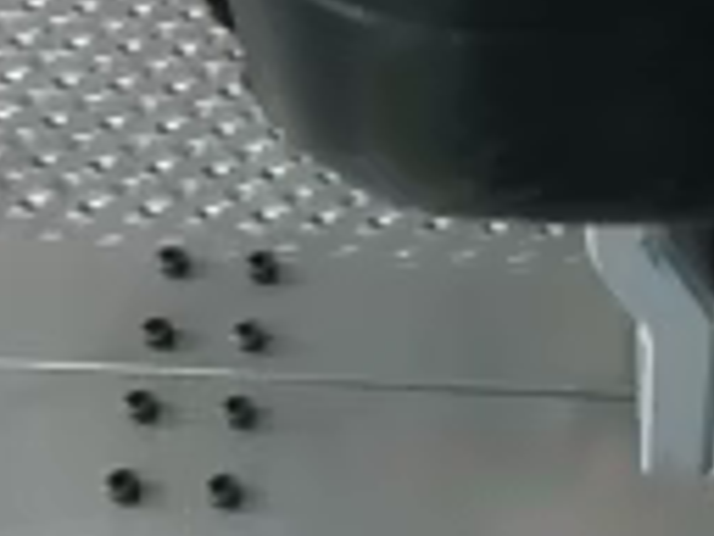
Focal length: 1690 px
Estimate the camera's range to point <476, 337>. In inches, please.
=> 22.2
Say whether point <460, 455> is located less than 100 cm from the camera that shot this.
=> Yep.
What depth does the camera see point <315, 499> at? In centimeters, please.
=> 52.6
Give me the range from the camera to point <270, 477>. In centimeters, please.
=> 53.2
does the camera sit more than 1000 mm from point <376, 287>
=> Nope.
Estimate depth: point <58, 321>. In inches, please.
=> 22.7
